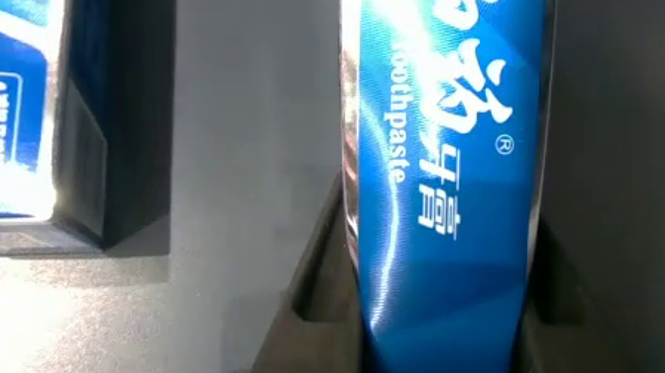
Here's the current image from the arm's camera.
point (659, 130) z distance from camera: 191 millimetres
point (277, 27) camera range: 174 millimetres
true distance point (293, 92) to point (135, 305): 81 millimetres
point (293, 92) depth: 168 millimetres
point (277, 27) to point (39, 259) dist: 101 millimetres
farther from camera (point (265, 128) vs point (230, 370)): point (265, 128)
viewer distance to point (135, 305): 140 millimetres
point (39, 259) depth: 140 millimetres
